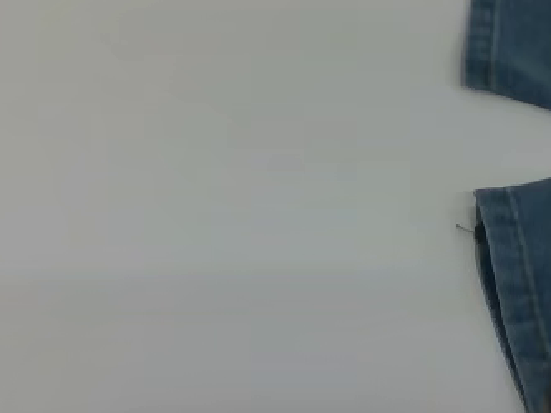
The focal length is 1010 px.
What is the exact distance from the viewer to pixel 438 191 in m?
0.516

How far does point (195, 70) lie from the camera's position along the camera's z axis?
57.5cm

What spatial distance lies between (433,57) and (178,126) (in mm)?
149

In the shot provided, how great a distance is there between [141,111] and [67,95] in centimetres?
4.3

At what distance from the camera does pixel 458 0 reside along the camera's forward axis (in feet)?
1.975

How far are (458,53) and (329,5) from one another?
0.084 meters

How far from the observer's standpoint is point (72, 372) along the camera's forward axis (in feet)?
1.527

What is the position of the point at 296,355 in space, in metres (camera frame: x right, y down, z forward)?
(0.009, 0.068, 0.464)

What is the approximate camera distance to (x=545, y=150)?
1.739ft

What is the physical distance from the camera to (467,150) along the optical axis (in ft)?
1.746

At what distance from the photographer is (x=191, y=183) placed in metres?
0.526

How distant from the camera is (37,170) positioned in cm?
53.6

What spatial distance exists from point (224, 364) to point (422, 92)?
195 millimetres

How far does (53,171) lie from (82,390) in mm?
128

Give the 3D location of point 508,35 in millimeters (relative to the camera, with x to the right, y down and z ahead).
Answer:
(134, -99, 578)

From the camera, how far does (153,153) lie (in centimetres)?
54.0

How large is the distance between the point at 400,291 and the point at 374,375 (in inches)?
1.86

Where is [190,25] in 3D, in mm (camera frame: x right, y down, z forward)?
(-49, -104, 597)
